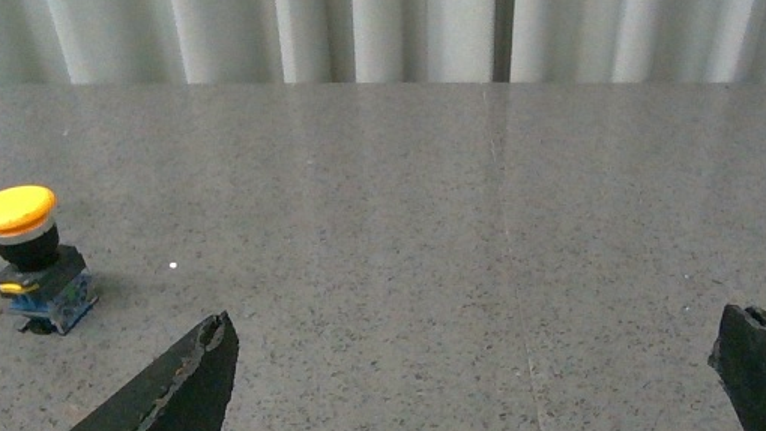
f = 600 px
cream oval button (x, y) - no cream oval button visible
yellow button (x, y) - <30, 257>
